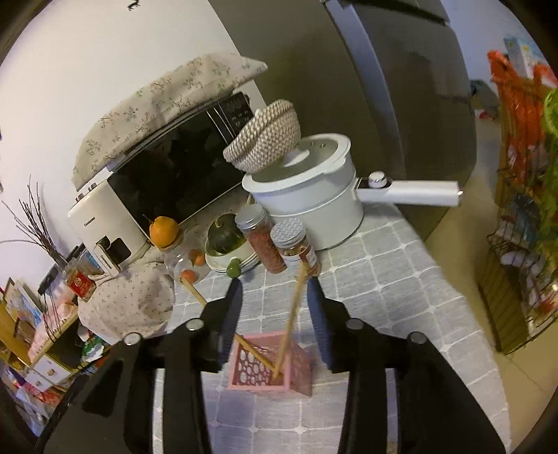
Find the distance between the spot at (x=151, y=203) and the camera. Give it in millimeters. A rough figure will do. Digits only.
522

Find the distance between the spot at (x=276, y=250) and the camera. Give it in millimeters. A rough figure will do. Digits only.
427

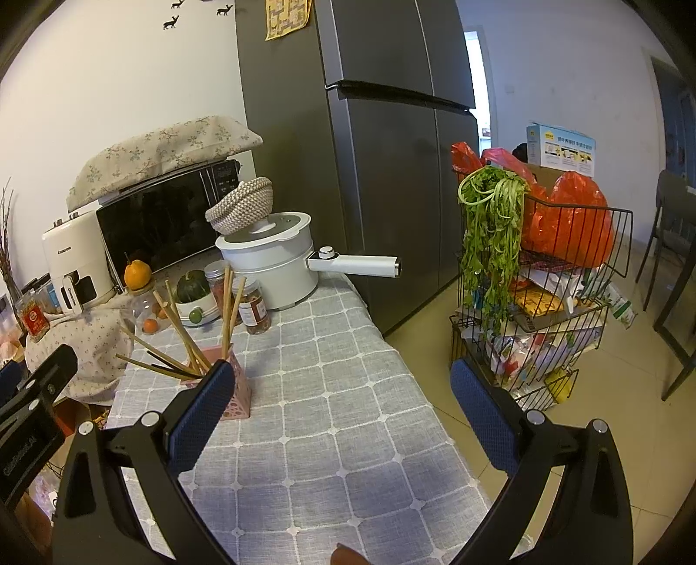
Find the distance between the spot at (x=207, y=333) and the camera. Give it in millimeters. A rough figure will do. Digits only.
574

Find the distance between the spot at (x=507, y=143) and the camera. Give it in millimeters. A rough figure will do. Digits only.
1970

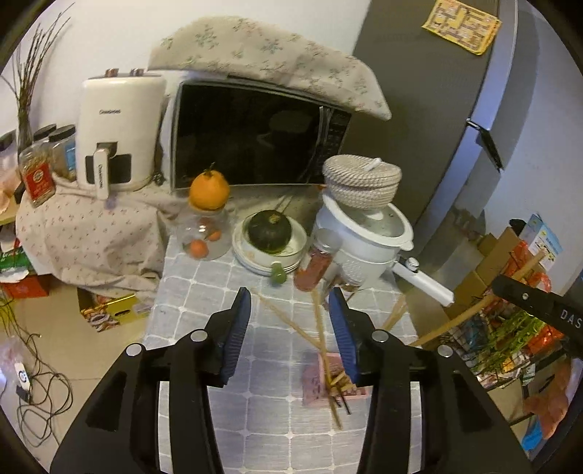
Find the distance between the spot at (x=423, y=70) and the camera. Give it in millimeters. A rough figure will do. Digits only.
464

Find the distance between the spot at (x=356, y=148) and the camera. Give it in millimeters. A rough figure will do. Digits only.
783

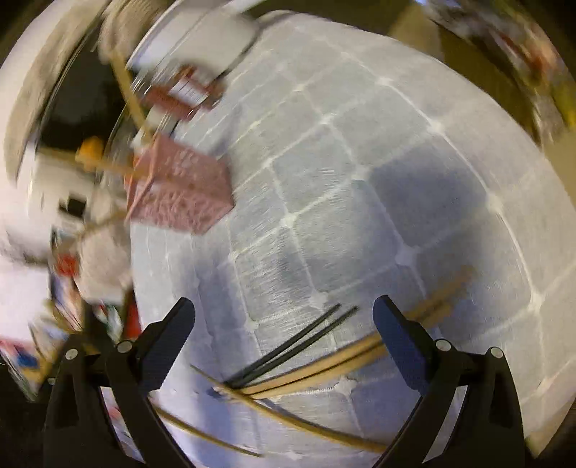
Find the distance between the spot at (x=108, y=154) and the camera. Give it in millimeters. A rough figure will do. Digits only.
396

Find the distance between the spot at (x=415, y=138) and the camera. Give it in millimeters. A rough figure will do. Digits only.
131

